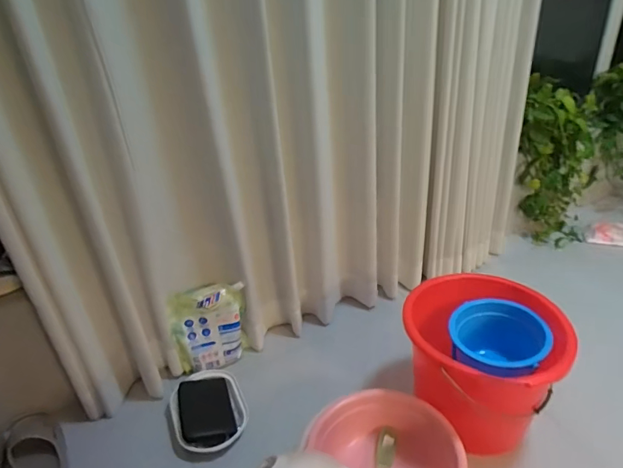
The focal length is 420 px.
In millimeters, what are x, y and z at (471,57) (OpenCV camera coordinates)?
(456, -503, 1202)

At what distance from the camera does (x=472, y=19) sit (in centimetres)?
115.0

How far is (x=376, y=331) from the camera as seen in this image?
57.39 inches

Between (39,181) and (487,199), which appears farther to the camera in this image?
(487,199)

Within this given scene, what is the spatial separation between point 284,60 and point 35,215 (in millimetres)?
665

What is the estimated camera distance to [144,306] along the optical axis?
1137 millimetres

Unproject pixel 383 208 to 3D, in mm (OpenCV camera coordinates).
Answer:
(218, -79, 1281)

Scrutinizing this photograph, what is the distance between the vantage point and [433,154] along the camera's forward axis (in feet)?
4.227

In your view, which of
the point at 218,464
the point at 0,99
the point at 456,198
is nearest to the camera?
the point at 0,99

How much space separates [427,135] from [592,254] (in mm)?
970

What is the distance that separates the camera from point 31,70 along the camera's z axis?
820mm

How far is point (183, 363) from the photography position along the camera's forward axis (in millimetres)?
1200

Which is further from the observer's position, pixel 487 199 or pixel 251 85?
pixel 487 199

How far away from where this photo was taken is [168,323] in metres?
1.148

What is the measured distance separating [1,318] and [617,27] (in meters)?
2.454

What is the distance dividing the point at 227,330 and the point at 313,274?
11.95 inches

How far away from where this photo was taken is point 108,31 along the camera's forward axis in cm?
85.4

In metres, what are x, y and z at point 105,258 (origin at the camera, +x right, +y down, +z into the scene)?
(-0.507, 0.061, 1.039)

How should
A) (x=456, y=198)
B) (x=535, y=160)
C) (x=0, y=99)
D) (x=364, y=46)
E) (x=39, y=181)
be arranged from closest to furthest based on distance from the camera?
(x=0, y=99)
(x=39, y=181)
(x=364, y=46)
(x=456, y=198)
(x=535, y=160)

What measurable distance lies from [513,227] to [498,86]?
0.704m

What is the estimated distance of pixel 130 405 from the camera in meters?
1.153

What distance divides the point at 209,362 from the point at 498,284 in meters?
0.801

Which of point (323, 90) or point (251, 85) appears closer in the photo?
point (251, 85)
